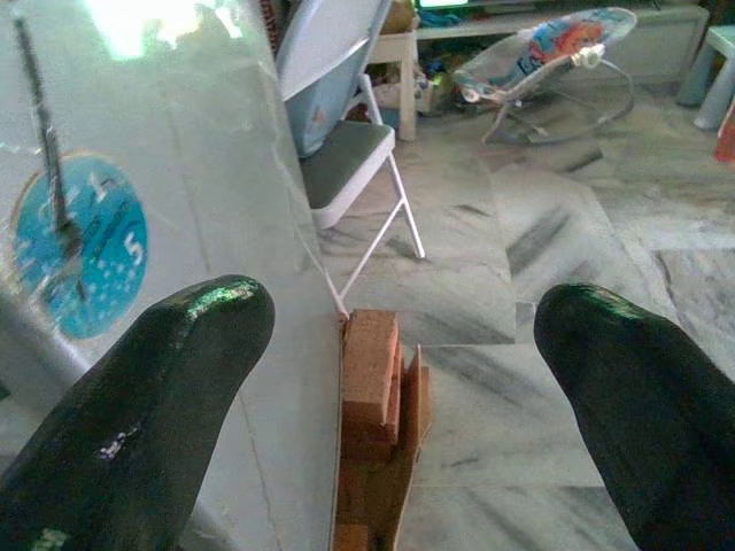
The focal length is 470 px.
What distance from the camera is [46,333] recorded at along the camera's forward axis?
6.49 inches

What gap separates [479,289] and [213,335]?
113.9 centimetres

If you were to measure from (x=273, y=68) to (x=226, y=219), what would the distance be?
0.901ft

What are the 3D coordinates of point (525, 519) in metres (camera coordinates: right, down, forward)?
(0.264, 0.414, 0.786)

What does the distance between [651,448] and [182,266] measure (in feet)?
0.828

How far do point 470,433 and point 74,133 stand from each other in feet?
2.798

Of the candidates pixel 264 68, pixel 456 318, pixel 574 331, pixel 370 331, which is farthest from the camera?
pixel 456 318

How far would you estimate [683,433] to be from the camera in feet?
0.207

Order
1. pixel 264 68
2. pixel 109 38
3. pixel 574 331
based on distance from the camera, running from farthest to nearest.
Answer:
1. pixel 264 68
2. pixel 109 38
3. pixel 574 331

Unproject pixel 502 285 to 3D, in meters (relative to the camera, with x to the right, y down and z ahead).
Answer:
(0.335, 0.025, 1.179)

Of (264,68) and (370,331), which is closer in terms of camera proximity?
(264,68)

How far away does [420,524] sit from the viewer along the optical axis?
2.606ft

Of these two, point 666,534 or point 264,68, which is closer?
point 666,534

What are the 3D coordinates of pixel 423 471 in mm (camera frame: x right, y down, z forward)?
(98, 360, 855)

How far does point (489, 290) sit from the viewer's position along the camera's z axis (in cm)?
116.9

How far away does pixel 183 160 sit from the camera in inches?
11.34

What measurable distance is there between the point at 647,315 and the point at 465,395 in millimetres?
921

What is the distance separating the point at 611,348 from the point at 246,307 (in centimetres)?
6.7

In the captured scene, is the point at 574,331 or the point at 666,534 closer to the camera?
the point at 666,534

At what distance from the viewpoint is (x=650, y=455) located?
7.0 cm

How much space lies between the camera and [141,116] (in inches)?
9.60

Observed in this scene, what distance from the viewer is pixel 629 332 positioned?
0.074 meters

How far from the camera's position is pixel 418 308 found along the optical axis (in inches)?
45.22
